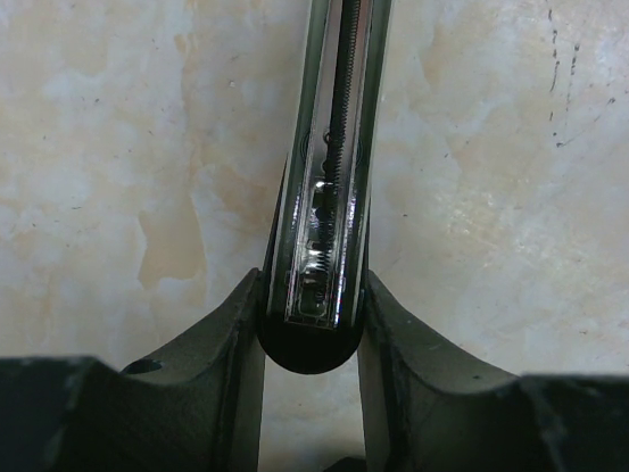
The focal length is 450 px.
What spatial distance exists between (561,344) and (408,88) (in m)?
0.108

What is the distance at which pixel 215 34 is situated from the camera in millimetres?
165

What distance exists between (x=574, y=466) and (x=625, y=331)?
0.521 ft

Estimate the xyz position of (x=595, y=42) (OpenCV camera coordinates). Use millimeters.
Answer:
(94, -64, 145)

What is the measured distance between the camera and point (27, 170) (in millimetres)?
185

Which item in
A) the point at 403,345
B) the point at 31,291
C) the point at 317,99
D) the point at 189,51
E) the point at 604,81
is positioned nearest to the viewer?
the point at 403,345

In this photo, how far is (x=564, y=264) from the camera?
0.157 m

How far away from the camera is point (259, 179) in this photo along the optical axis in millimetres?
170

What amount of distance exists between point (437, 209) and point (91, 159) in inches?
5.47

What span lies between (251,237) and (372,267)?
0.048 metres

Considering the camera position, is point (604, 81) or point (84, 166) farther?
point (84, 166)

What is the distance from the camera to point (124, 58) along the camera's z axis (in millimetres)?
171

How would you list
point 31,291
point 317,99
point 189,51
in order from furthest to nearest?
point 31,291, point 189,51, point 317,99

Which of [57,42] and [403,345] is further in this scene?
[57,42]

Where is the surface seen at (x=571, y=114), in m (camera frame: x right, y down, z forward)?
(0.088, -0.042, 0.150)

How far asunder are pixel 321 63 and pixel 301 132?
0.065 ft

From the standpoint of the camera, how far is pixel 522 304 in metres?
0.162

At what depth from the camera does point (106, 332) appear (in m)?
0.190

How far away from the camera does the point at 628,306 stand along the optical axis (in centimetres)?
15.6

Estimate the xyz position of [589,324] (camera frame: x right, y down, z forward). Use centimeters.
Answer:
(9.9, 3.2, 15.9)

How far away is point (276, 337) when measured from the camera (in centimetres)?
9.1

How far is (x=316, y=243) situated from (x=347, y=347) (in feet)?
0.122
